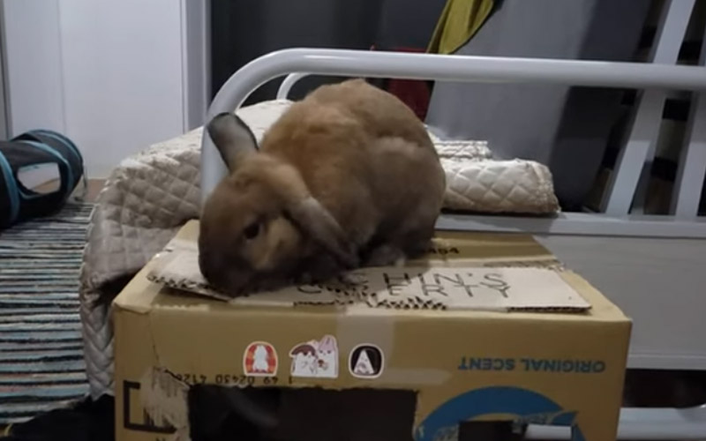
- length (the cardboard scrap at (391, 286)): 1.5 feet.
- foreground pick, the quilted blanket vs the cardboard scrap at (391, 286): The cardboard scrap.
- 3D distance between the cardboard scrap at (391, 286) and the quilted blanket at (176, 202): 1.3 feet.
